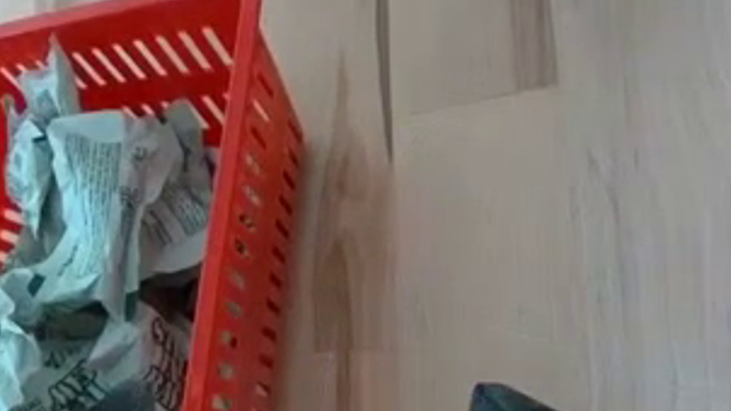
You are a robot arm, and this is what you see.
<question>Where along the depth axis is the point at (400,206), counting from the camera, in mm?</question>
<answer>Close to 211 mm.</answer>
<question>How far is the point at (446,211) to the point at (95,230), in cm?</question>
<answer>Estimated: 8.8 cm.</answer>
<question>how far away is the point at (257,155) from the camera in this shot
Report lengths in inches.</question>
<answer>Somewhere near 7.3 in.</answer>
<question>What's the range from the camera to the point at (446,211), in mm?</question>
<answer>I'd say 207 mm.</answer>
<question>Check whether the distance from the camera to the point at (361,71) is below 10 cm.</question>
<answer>no</answer>
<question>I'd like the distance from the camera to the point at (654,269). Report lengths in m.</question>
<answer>The depth is 0.184 m.</answer>
